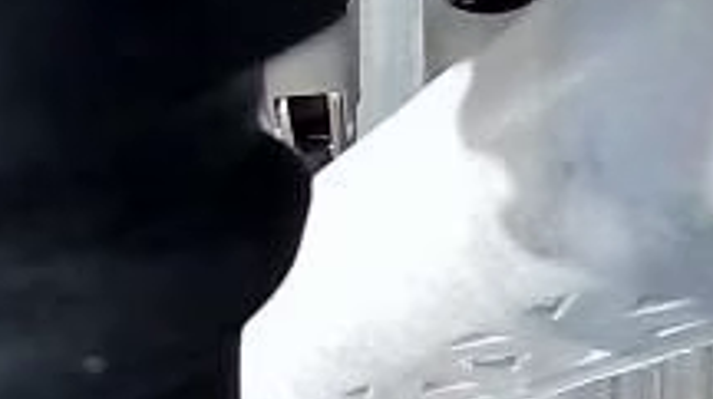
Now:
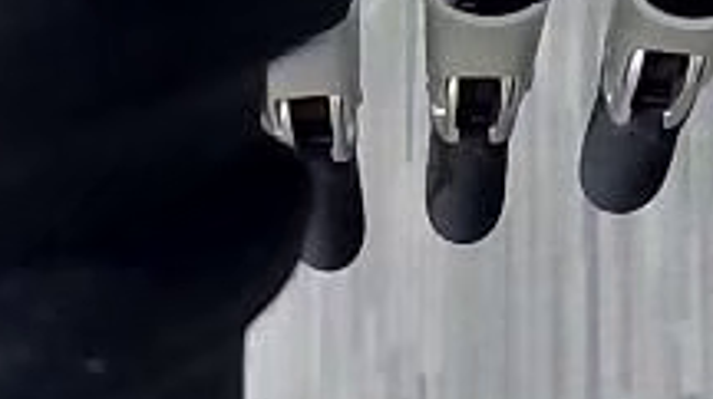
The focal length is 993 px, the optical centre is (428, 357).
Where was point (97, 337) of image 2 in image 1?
on the gripper
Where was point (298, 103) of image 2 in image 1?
on the gripper
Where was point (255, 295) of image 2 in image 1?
on the gripper
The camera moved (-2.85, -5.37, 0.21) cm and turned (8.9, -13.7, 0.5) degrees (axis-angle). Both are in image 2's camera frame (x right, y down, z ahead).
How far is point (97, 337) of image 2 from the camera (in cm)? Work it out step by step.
In image 1: it moves with the camera, so can't triangulate
Depth ~ 5.2 cm
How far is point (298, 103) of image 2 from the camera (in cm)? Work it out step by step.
In image 1: it moves with the camera, so can't triangulate
Depth ~ 14.3 cm
